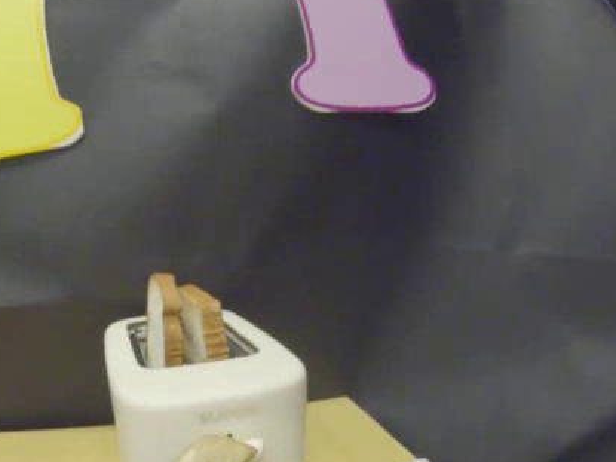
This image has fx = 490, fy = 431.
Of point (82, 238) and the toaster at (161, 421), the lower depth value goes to the toaster at (161, 421).
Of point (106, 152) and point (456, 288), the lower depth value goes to point (106, 152).
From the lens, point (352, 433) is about 47 cm away.
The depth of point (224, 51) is 50 cm.
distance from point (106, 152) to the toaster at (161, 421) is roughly 34 cm
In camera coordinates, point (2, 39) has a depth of 45 cm.
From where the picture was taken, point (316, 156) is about 53 cm away.
